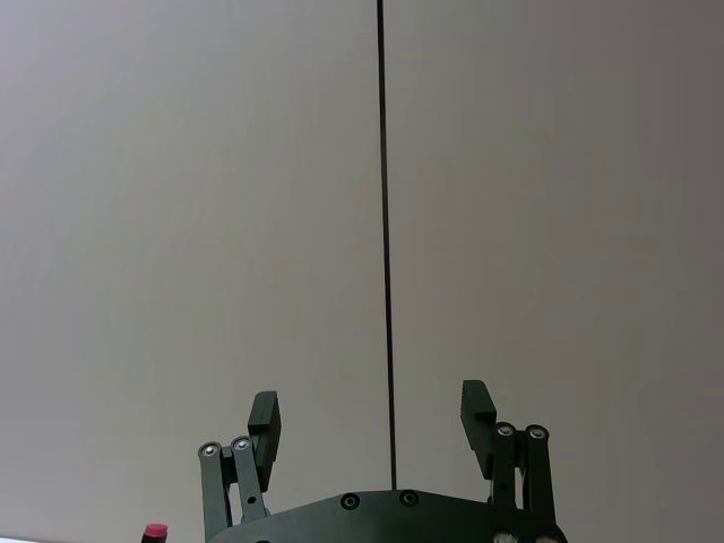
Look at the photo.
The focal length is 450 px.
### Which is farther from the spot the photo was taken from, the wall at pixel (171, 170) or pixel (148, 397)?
Pixel (148, 397)

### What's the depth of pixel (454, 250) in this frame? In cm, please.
32.6 centimetres

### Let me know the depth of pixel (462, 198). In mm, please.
316 millimetres

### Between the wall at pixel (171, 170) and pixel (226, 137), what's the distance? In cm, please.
5.6 centimetres

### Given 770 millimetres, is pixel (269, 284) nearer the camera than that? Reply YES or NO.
YES

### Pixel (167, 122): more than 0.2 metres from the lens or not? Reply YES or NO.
YES

